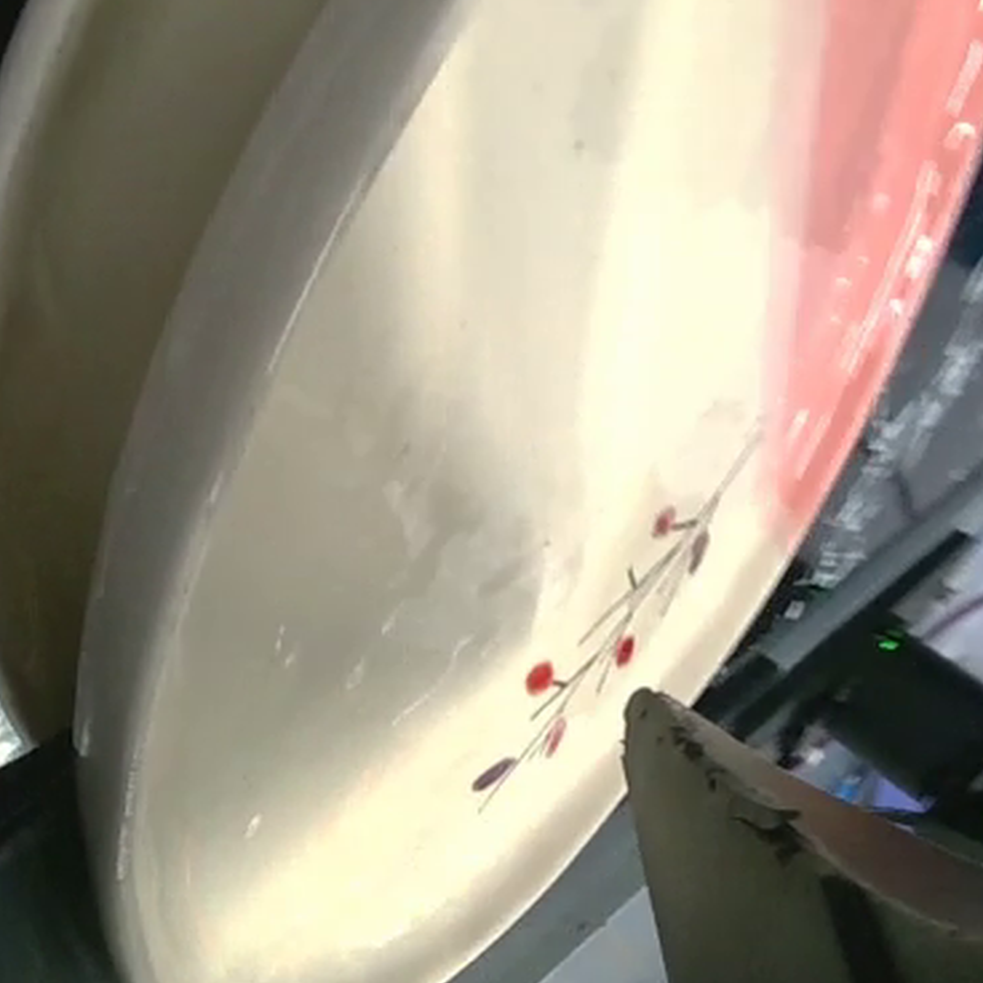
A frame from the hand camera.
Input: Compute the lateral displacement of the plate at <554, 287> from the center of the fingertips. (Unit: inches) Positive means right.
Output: 0.8
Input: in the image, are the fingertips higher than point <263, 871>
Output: yes
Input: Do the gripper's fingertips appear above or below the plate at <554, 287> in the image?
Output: below
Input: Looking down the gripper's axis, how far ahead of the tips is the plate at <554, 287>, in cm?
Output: 3.6
